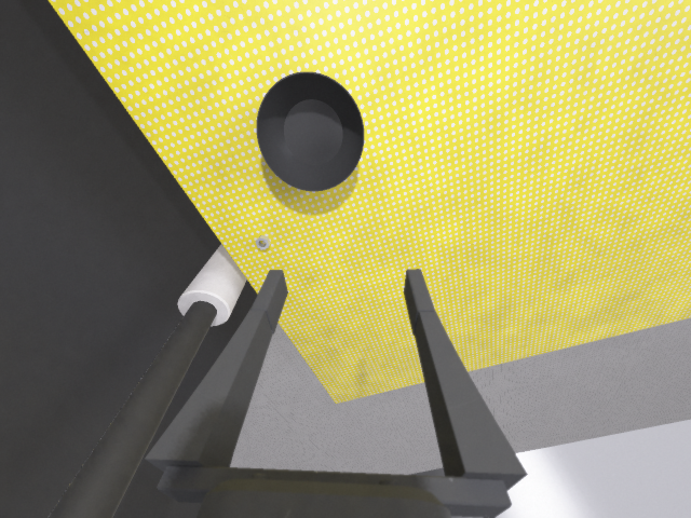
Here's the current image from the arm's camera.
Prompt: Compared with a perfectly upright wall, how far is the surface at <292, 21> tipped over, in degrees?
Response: 90 degrees

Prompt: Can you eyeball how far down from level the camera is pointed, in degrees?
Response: 58 degrees

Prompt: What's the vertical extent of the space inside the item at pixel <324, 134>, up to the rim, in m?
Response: 0.048 metres

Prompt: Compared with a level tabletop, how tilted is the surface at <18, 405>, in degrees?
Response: 90 degrees

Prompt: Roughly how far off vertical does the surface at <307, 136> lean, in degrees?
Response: 90 degrees

